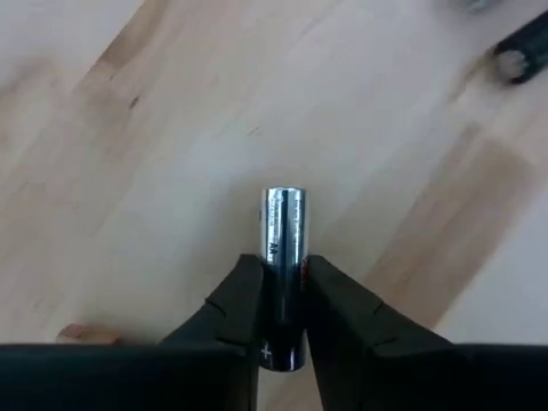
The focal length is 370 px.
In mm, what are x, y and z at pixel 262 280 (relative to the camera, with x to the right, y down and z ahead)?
(-3, 17, 86)

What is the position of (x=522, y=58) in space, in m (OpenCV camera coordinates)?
(0.069, -0.041, 0.107)

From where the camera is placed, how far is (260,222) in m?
0.103

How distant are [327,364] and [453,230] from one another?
0.203 ft

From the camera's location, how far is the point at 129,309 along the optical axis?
0.355ft

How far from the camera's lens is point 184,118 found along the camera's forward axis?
4.35 inches

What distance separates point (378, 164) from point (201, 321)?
0.074 metres

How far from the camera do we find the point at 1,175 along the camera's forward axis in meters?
0.106

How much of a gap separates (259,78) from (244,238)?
49 millimetres

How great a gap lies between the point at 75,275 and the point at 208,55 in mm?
78

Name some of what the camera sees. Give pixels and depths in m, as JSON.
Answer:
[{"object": "silvery battery", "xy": [283, 246], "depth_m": 0.096}]

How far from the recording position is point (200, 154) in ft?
0.363

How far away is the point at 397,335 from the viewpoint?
0.063 metres

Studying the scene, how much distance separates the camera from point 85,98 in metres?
0.108

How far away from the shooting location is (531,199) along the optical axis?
0.117 m
